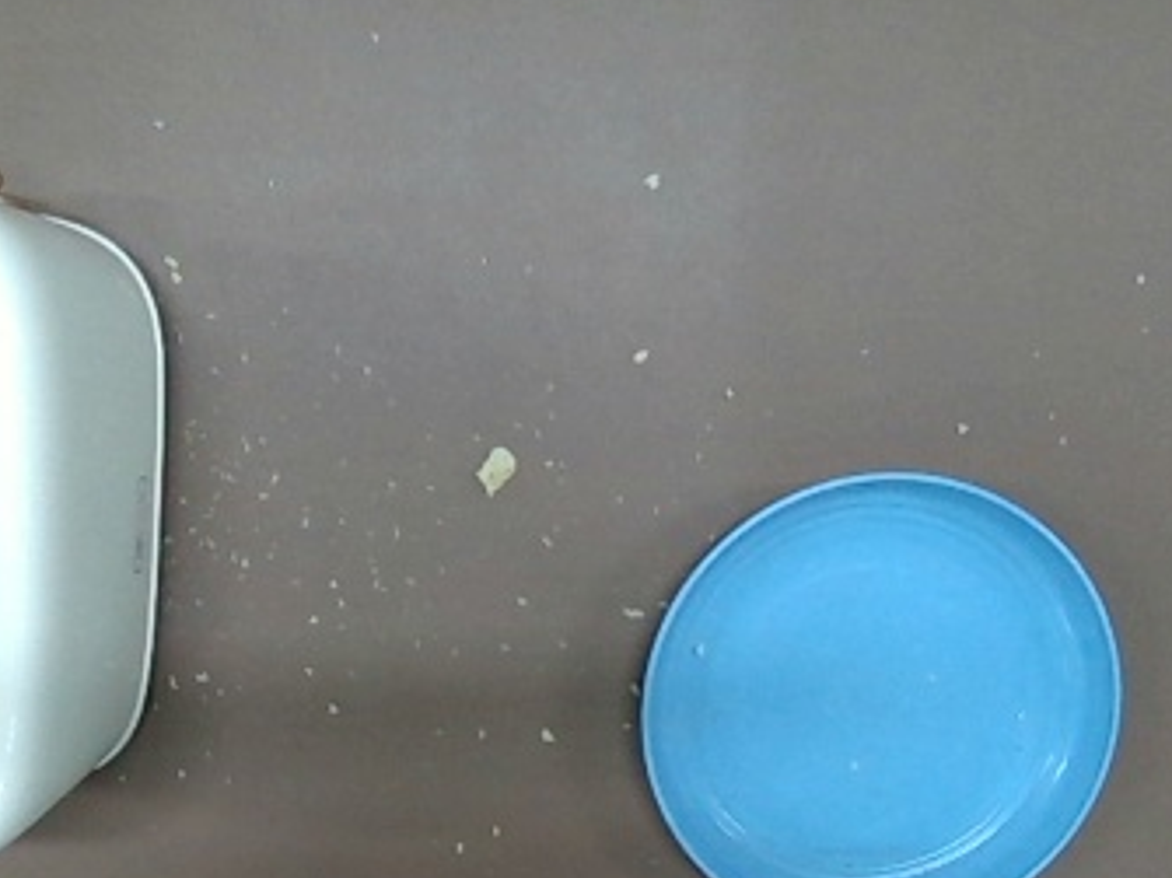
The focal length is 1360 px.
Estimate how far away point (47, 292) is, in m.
0.419
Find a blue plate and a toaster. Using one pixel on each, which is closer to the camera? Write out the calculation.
Blue plate: pixel (883, 701), depth: about 57.6 cm
Toaster: pixel (57, 550), depth: about 43.2 cm
Comparison: 43.2 < 57.6
Closer to the camera: toaster
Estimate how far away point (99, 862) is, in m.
0.601
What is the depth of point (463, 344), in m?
0.558
